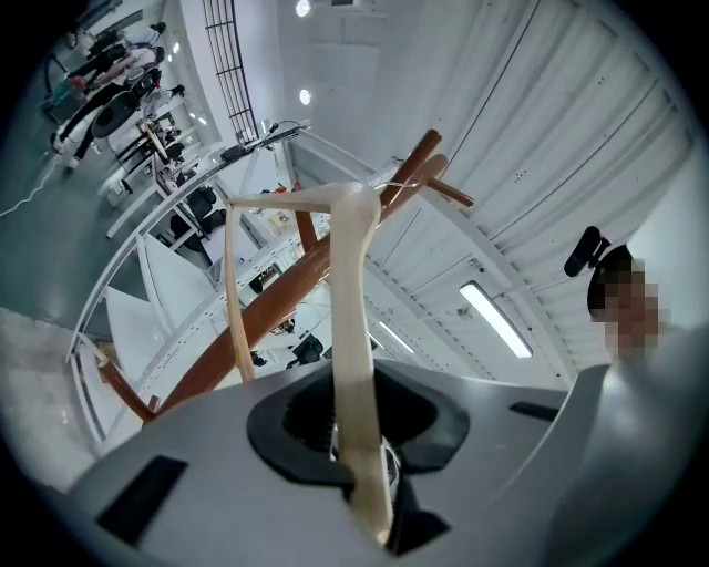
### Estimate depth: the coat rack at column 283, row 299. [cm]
14.0cm

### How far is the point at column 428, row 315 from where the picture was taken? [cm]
292.6cm

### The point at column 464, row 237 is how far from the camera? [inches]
49.6in

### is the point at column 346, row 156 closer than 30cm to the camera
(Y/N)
N

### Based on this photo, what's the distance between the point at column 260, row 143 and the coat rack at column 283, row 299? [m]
0.852m

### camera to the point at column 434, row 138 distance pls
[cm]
12.2cm

